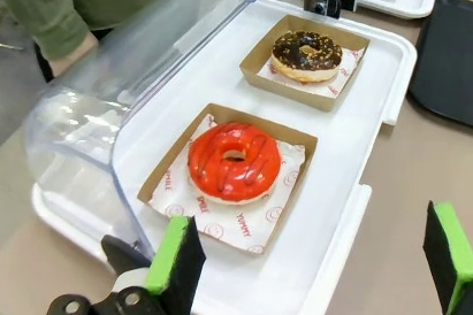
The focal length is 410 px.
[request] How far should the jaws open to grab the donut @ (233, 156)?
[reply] It measures about 9.1 centimetres.
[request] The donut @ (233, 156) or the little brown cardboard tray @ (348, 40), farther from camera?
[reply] It would be the little brown cardboard tray.
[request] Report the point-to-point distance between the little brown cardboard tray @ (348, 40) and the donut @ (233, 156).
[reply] ~27.0 centimetres
